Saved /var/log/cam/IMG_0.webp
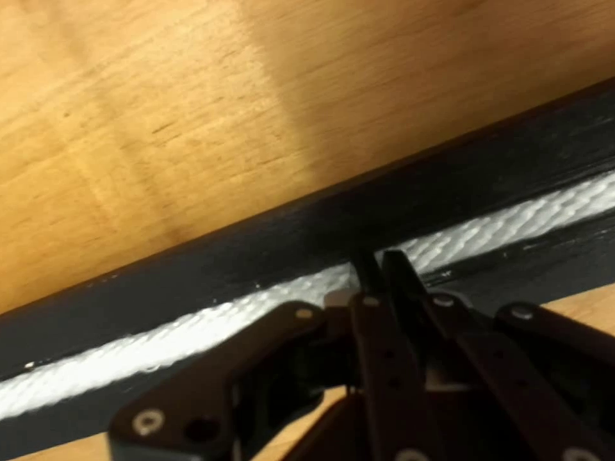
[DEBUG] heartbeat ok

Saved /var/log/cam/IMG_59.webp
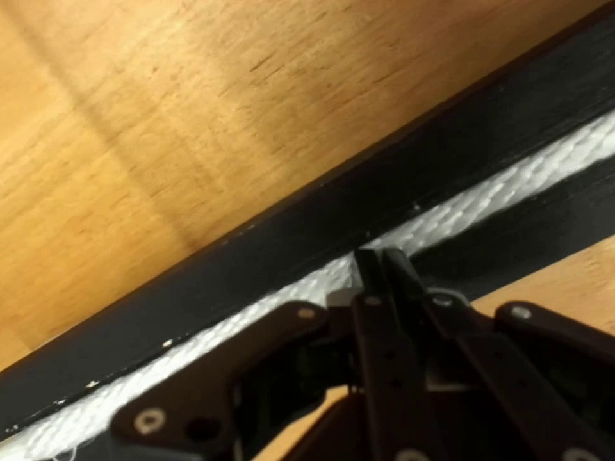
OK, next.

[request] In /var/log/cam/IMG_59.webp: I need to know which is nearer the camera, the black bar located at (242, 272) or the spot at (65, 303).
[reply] The closer one is the black bar located at (242, 272).
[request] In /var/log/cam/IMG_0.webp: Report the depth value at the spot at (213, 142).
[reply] It's about 223 millimetres away.
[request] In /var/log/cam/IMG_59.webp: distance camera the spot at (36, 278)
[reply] 252 millimetres.
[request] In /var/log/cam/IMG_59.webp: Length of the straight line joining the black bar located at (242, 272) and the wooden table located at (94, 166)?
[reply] approx 104 millimetres
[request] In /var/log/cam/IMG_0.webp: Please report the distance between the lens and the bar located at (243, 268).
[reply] The bar located at (243, 268) sits about 182 millimetres away.
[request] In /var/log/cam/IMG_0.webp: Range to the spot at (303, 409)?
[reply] The depth is 120 millimetres.
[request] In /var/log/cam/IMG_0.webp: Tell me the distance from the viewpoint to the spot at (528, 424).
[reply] Close to 76 millimetres.
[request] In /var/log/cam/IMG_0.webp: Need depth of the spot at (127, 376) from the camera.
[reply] The depth is 203 millimetres.
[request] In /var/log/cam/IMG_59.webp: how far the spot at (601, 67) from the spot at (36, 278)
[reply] Somewhere around 269 millimetres.
